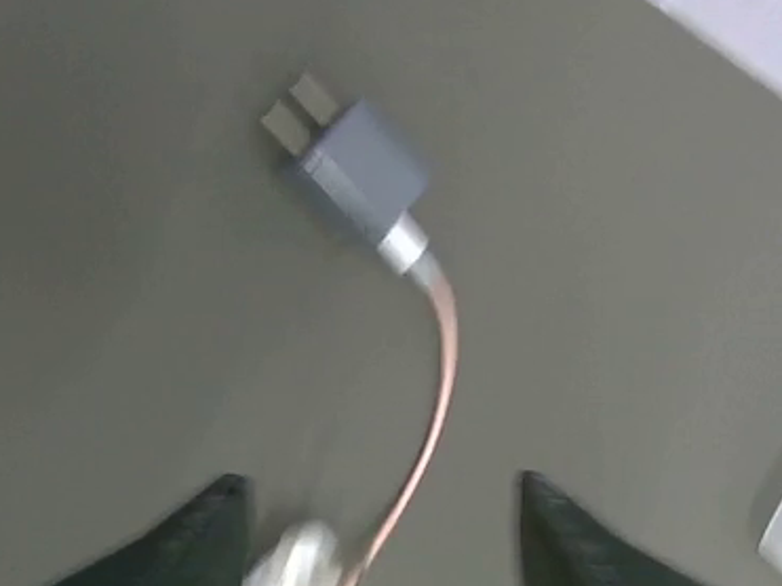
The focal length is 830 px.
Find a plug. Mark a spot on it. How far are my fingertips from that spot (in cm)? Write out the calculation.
Where the fingertips would meet: pixel (380, 493), depth ≈ 14.9 cm
Plug: pixel (367, 180), depth ≈ 24.4 cm
Ahead = object depth - fingertip depth = 24.4 - 14.9 = 9.5 cm
Right of the fingertips ≈ -0.3 cm
Down from the fingertips ≈ -8.0 cm
Straight-line distance = √(ahead² + right² + down²) = √(9.5² + (-0.3)² + (-8.0)²) = 12.4 cm
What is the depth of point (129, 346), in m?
0.244
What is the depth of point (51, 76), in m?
0.231
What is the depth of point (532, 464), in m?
0.303
